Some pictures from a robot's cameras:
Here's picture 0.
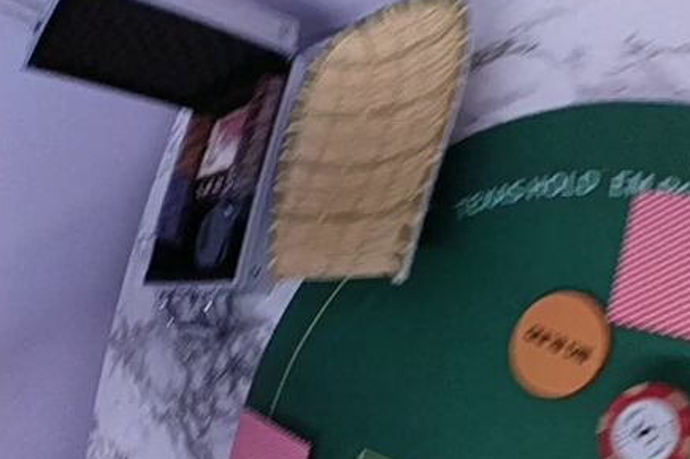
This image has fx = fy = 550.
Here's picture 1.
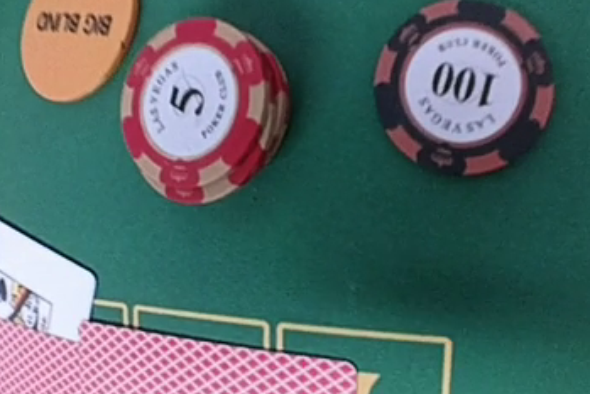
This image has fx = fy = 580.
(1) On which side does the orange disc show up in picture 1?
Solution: Left.
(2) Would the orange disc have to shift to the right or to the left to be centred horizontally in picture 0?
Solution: Left.
